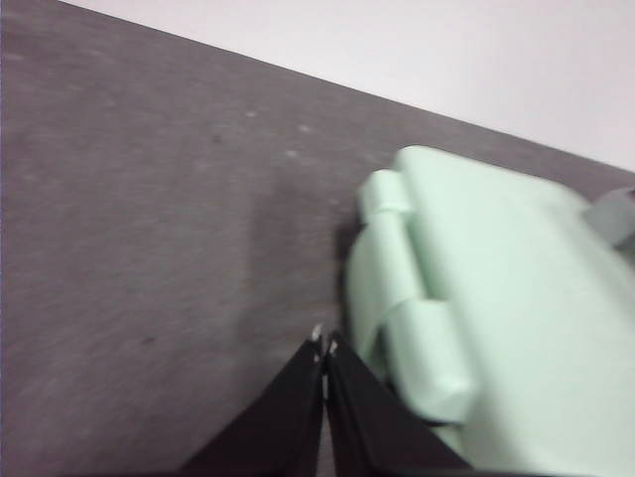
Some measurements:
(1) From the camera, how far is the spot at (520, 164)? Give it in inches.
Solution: ~26.2in
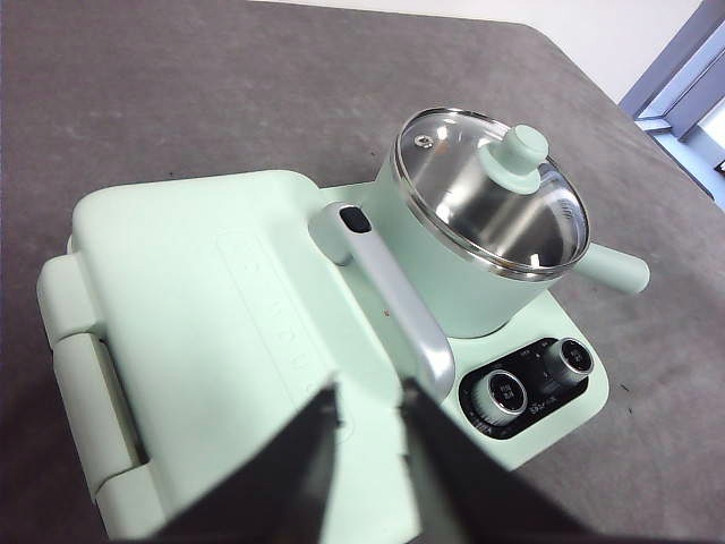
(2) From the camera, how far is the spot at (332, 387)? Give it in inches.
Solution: ~10.9in
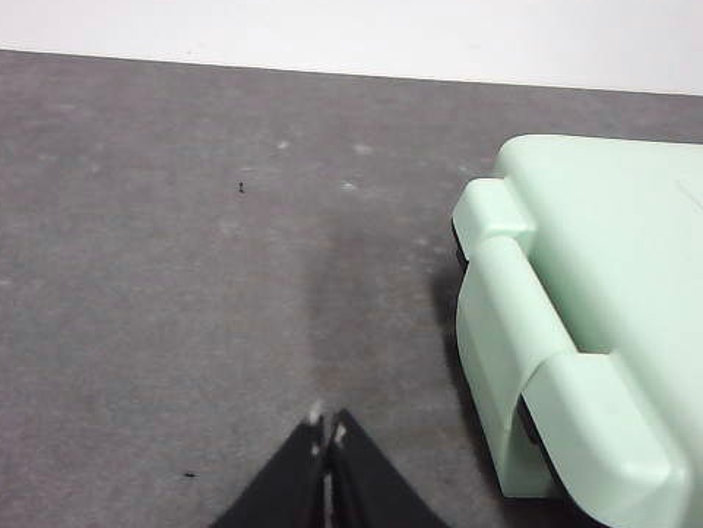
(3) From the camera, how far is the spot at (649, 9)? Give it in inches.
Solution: ~26.6in
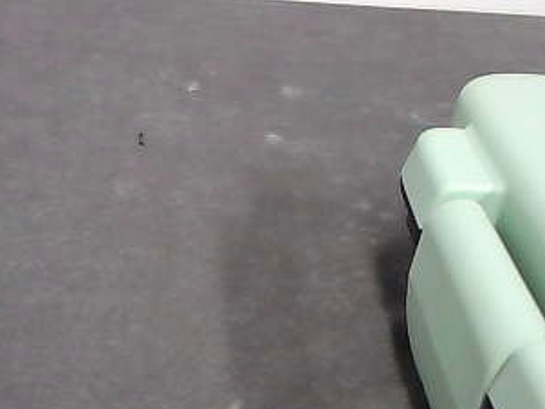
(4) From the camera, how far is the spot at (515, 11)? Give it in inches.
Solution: ~28.1in
